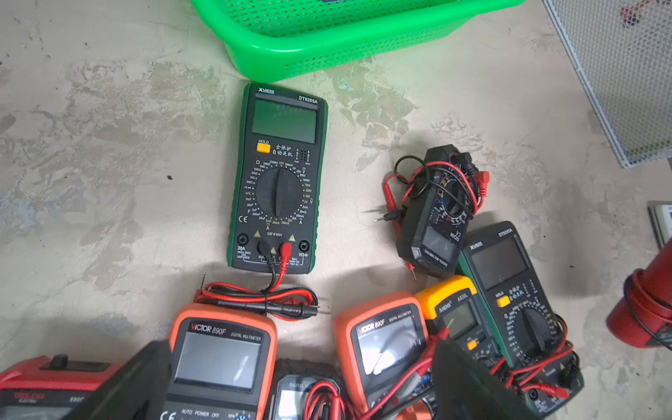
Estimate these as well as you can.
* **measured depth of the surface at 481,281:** 30 centimetres
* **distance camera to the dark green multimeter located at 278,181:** 25 centimetres
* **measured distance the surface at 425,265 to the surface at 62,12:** 40 centimetres
